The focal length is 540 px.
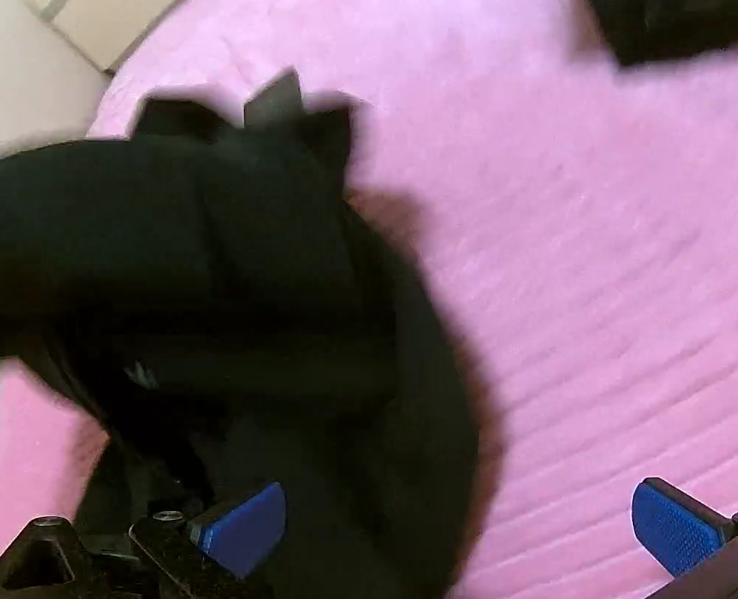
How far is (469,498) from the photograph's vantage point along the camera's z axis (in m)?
0.264

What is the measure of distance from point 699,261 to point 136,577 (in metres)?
0.296

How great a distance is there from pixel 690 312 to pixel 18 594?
29.6cm

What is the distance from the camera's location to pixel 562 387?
0.908ft

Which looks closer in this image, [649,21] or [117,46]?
[649,21]

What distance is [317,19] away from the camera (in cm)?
72.7

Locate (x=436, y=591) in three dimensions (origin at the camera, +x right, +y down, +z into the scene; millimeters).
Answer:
(30, 145, 245)

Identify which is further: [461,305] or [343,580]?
[461,305]

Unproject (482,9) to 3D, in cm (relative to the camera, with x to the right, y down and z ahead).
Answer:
(10.7, -30.1, 50.2)

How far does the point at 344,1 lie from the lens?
70.8 centimetres

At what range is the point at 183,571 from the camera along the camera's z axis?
0.073 meters

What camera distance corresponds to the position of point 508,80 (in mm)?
421

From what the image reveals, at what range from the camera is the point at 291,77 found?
661 millimetres

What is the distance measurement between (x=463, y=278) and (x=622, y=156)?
13.4 cm

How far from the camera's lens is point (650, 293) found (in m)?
0.272

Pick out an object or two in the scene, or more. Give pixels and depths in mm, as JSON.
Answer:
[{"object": "pink bedspread", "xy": [715, 282], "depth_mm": 252}]

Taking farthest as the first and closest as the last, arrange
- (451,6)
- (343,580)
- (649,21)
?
(451,6)
(649,21)
(343,580)

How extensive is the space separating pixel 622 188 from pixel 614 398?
139 mm
